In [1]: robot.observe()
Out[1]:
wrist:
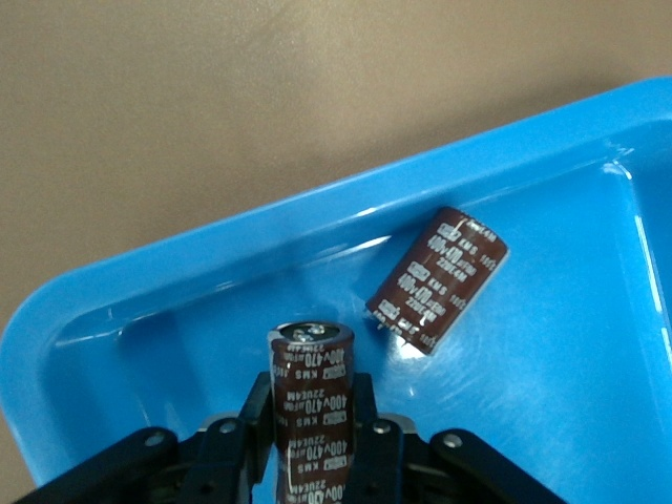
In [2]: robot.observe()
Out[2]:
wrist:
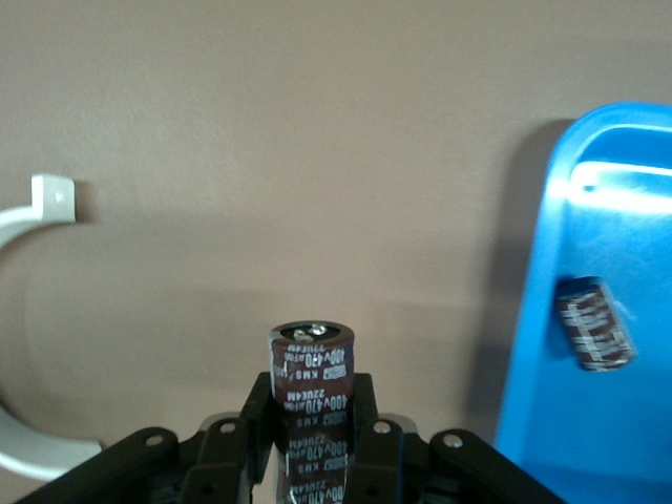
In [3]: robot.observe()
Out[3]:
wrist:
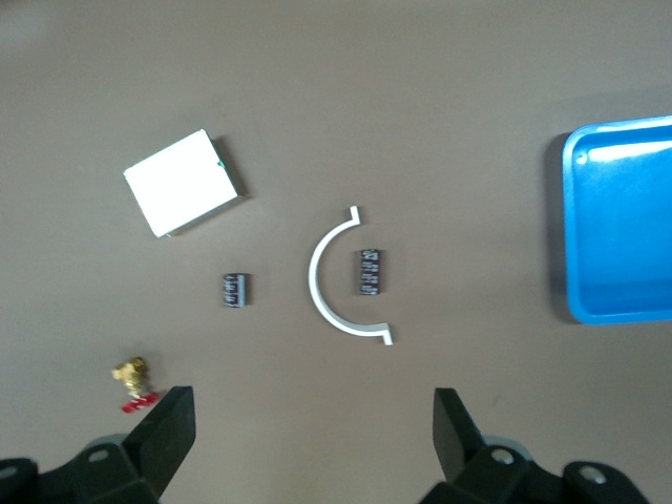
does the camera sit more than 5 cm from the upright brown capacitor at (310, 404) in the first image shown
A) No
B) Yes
B
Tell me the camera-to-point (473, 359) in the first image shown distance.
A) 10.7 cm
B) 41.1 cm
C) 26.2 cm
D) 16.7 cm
D
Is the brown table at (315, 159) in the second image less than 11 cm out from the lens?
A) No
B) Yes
A
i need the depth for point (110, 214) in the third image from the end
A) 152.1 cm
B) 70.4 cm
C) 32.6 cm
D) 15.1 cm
D
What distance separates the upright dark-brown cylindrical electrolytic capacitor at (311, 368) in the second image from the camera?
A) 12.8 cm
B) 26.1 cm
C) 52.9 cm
A
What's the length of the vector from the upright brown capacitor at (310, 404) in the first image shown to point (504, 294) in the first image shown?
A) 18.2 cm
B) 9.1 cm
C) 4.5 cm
B
